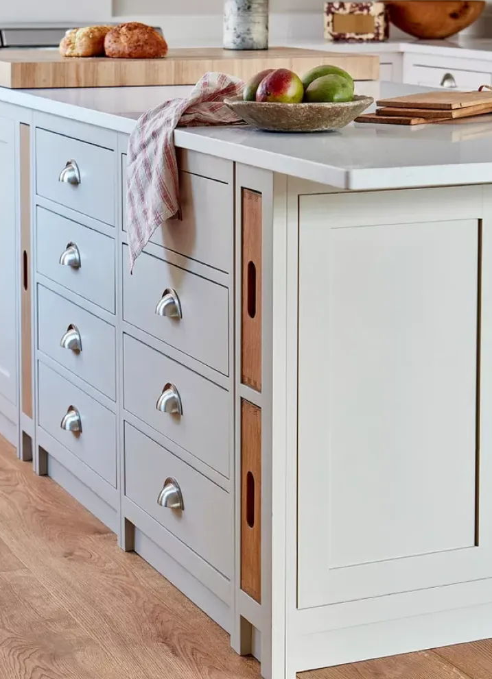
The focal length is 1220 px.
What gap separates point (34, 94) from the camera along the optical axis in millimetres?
2676

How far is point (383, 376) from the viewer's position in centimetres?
186

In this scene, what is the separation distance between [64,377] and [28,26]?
2.37 meters

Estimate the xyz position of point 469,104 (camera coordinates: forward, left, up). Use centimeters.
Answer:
(222, -41, 43)

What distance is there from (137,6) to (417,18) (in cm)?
112

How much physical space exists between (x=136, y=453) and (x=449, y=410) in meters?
0.68

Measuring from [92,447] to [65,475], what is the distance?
26 cm

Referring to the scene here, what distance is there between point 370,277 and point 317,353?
139 millimetres

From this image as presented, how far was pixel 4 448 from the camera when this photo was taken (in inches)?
120

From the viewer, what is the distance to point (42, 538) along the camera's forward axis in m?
2.46

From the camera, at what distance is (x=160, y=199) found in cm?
201

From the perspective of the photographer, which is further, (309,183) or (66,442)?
(66,442)

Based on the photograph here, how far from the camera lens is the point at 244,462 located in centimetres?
189

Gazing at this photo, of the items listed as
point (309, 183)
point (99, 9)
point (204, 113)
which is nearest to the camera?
point (309, 183)

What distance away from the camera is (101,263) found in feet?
7.99

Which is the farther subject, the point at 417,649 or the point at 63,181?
the point at 63,181

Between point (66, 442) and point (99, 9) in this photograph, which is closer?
point (66, 442)

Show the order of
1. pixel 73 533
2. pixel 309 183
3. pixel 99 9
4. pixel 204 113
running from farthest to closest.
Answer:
pixel 99 9 → pixel 73 533 → pixel 204 113 → pixel 309 183

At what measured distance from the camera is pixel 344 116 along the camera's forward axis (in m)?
1.99

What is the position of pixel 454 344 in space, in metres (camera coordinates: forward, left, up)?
(1.89, -0.32, -0.01)

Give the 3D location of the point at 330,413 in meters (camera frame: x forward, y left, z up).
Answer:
(1.84, -0.13, -0.11)

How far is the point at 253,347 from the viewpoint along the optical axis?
1837 mm

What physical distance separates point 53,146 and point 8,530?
824mm
